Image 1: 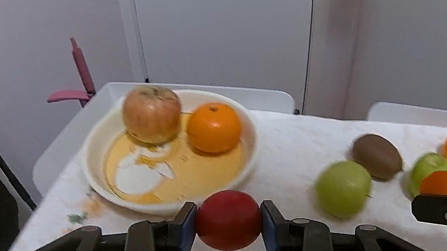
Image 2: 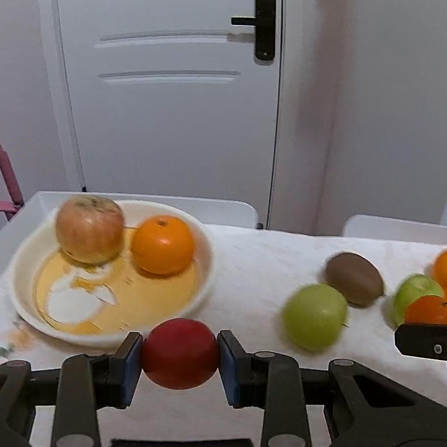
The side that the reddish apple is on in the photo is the left.
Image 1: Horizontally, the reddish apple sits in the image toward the left.
